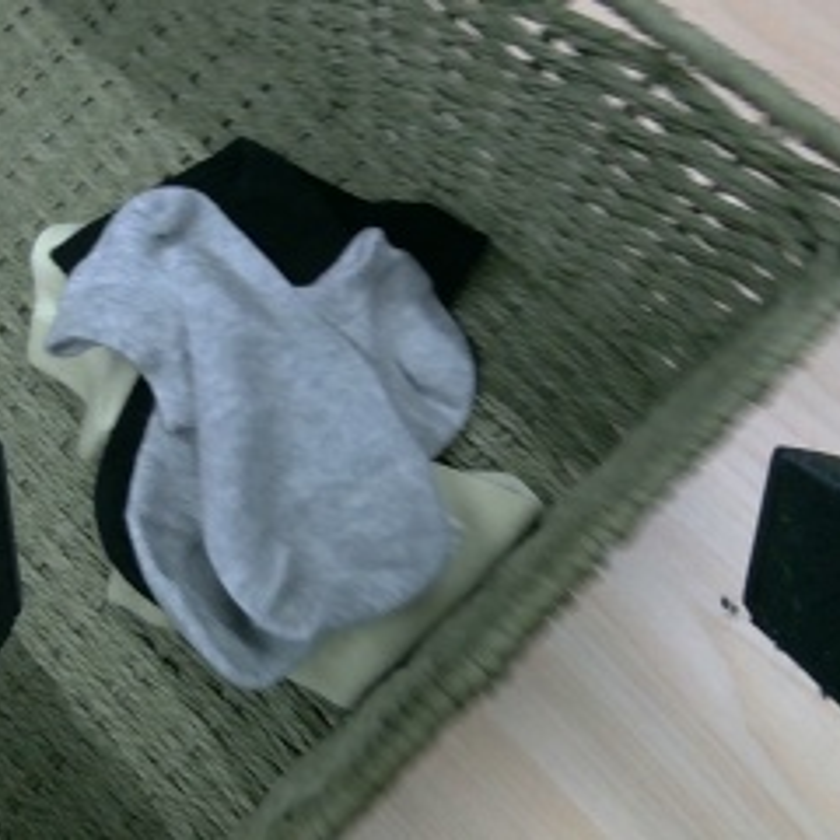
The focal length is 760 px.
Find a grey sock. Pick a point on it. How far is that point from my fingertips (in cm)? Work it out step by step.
Where the fingertips would meet: at (370, 463), depth ~ 11.2 cm
Grey sock: at (292, 533), depth ~ 20.4 cm
Ahead = object depth - fingertip depth = 20.4 - 11.2 = 9.2 cm
Right of the fingertips ~ -1.4 cm
Down from the fingertips ~ 2.4 cm
Total distance = sqrt(ahead**2 + right**2 + down**2) = sqrt(9.2**2 + (-1.4)**2 + 2.4**2) = 9.6 cm
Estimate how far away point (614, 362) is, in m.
0.250
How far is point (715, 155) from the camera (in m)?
0.163
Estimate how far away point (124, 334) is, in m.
0.206
